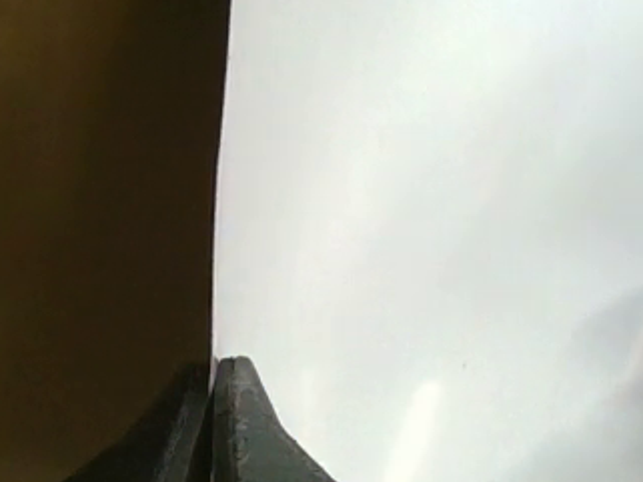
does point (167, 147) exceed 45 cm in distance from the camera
No
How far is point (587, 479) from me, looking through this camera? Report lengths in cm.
32.0 cm
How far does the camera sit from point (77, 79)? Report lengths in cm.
18.3 cm
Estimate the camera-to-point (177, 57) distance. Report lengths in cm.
20.4 cm
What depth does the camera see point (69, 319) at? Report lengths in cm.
21.0 cm
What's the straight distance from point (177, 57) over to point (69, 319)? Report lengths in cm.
6.9 cm
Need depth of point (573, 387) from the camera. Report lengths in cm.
30.7 cm
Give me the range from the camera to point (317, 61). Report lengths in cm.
20.5 cm
